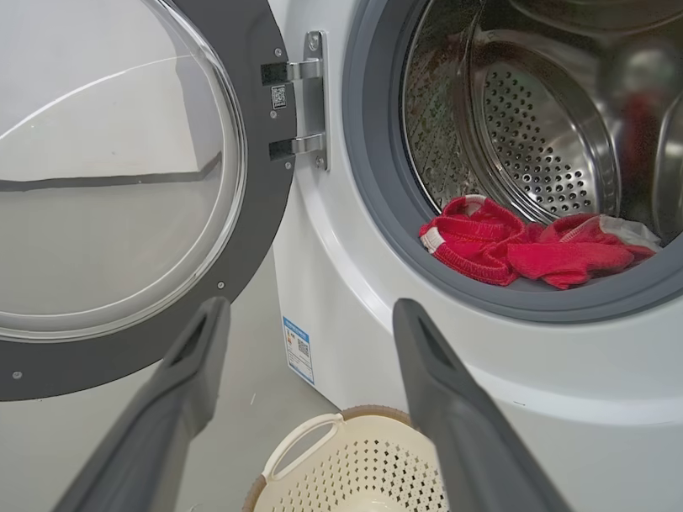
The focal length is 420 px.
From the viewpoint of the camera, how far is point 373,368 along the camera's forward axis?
1.700 ft

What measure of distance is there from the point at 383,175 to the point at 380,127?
50 millimetres

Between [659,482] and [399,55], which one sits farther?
[399,55]

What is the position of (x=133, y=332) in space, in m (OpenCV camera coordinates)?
(-0.198, 0.072, 0.368)

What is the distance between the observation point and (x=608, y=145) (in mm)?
595

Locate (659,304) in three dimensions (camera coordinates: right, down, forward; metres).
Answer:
(0.211, 0.033, 0.293)

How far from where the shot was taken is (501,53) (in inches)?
26.03

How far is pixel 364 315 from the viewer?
0.492 meters

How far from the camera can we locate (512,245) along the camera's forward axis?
402 millimetres

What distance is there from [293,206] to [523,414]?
0.334 m

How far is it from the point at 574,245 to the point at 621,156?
0.302 m

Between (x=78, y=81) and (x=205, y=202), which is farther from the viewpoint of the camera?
(x=205, y=202)

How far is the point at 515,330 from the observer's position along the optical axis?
0.376 metres

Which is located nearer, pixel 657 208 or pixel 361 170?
pixel 361 170

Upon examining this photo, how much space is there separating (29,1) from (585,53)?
626 millimetres

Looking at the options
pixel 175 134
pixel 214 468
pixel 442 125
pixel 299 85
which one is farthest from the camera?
pixel 442 125

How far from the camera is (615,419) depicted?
12.56 inches

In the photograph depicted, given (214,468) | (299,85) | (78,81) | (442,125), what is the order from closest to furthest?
1. (78,81)
2. (299,85)
3. (214,468)
4. (442,125)

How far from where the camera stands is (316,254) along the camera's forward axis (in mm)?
516

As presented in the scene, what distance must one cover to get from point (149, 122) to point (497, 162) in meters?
0.573

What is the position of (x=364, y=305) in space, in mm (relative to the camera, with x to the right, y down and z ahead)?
(25, 58, 485)

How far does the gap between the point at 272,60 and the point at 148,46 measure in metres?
0.115

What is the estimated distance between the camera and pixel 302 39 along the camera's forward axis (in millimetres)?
429
